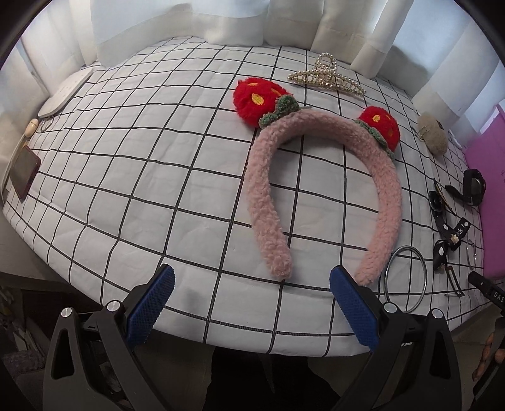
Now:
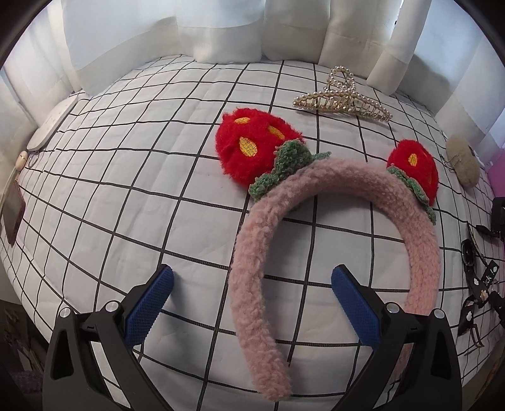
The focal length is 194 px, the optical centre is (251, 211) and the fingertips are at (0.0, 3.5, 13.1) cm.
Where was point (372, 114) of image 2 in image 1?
[349, 89]
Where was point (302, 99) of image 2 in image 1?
[294, 75]
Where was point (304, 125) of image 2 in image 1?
[295, 93]
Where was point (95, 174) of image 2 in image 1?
[125, 123]
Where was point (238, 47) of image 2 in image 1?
[245, 33]
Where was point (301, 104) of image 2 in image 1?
[293, 79]
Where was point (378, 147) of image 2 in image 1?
[352, 113]
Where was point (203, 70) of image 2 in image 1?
[215, 50]
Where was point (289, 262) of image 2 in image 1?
[284, 175]
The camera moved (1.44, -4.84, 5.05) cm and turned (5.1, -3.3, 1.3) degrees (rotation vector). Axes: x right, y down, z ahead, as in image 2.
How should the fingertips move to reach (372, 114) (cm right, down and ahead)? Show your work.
Same point in image 1: (349, 89)
Lens distortion: too large to triangulate
Depth ≈ 16.1 cm
Right of the camera ≈ 13.1 cm
Down from the camera ≈ -10.5 cm
From the fingertips = (right, down, depth) − fingertips = (13.1, -10.5, 16.1) − (0.0, 3.5, 13.1) = (13.1, -14.0, 3.0) cm
Would the fingertips close on that exact spot? no
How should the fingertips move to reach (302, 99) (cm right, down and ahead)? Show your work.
Same point in image 1: (294, 75)
Lens distortion: too large to triangulate
Depth ≈ 15.3 cm
Right of the camera ≈ 4.7 cm
Down from the camera ≈ -10.3 cm
From the fingertips = (right, down, depth) − fingertips = (4.7, -10.3, 15.3) − (0.0, 3.5, 13.1) = (4.7, -13.8, 2.2) cm
Would the fingertips close on that exact spot? no
